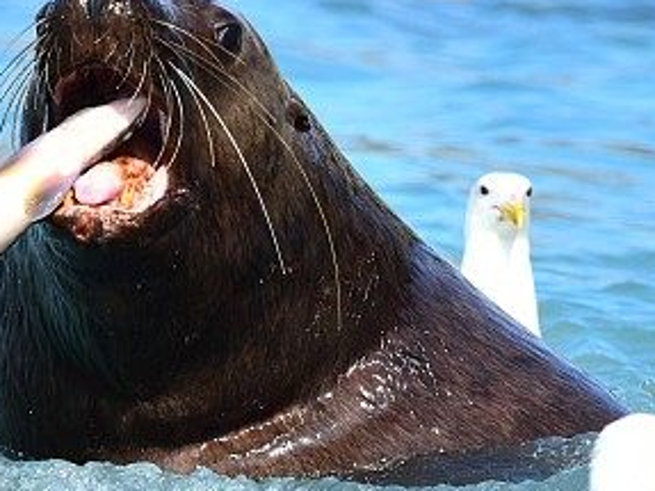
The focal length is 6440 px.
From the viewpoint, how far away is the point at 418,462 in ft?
46.5

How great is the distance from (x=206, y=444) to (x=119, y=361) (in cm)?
42

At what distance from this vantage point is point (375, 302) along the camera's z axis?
14363 millimetres

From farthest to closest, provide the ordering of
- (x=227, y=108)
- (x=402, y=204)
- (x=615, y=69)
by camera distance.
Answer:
(x=615, y=69)
(x=402, y=204)
(x=227, y=108)

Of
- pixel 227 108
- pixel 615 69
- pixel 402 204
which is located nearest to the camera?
pixel 227 108

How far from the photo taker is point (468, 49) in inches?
1080

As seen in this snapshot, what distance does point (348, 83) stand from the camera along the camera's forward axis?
25.6 meters

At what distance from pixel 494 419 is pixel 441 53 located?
41.8 feet

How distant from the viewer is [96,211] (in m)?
13.0

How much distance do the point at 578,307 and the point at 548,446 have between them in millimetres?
5399

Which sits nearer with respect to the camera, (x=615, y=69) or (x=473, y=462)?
(x=473, y=462)

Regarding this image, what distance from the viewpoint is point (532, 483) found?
13.9 m

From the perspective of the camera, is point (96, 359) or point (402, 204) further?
point (402, 204)

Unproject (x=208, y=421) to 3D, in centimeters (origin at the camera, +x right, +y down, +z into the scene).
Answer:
(-26, 38, 1394)

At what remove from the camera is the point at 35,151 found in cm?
1254

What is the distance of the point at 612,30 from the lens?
28.4 metres

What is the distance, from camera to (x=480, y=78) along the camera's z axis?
26.2 m

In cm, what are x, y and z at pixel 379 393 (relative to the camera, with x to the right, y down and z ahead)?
(12, 33, 1430)

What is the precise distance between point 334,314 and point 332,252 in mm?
143

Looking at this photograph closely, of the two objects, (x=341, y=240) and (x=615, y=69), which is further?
(x=615, y=69)

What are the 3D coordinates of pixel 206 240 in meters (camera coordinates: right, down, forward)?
(-0.25, -0.01, 13.43)

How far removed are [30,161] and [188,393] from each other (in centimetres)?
140

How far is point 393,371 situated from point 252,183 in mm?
970
